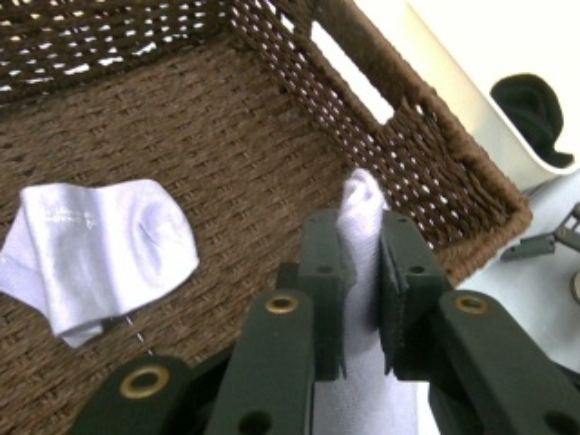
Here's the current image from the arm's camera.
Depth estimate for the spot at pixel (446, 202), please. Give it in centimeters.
23.2 centimeters
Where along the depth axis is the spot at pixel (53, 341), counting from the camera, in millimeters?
234 millimeters
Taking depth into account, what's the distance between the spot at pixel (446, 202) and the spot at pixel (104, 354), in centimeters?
22.2 centimeters
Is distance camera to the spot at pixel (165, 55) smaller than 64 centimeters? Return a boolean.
True
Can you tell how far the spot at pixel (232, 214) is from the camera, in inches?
11.0 inches
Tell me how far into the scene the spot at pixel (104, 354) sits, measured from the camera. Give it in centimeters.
23.6 centimeters
